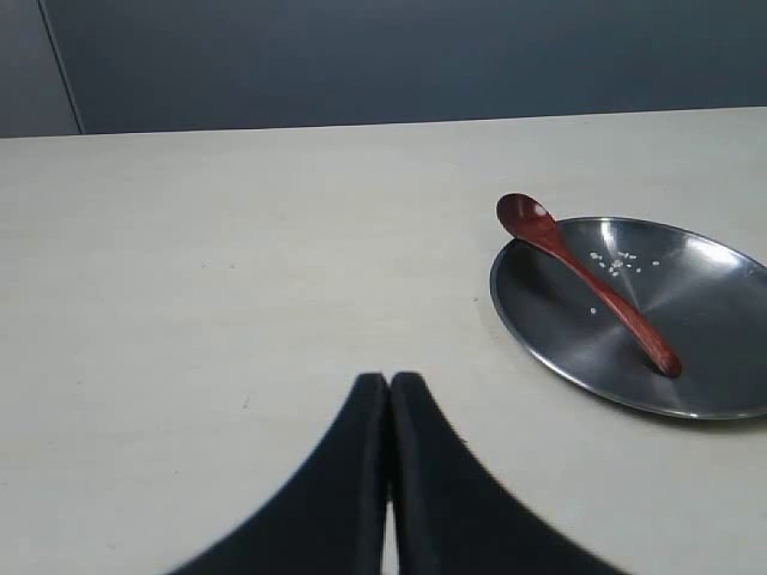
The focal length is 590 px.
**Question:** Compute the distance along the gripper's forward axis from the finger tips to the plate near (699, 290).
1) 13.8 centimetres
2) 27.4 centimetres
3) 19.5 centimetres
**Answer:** 2

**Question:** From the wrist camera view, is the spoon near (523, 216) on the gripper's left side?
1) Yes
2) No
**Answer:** 2

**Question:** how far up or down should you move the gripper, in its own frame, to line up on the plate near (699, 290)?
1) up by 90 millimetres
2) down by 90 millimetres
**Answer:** 2

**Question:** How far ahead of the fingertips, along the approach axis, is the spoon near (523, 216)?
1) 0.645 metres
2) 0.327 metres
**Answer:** 2

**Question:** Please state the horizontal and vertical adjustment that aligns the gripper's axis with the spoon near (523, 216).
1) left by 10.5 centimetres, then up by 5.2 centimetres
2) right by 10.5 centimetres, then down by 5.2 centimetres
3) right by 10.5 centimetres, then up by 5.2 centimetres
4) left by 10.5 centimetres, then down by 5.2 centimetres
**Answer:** 2

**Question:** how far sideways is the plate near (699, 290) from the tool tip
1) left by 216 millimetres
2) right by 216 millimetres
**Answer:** 2

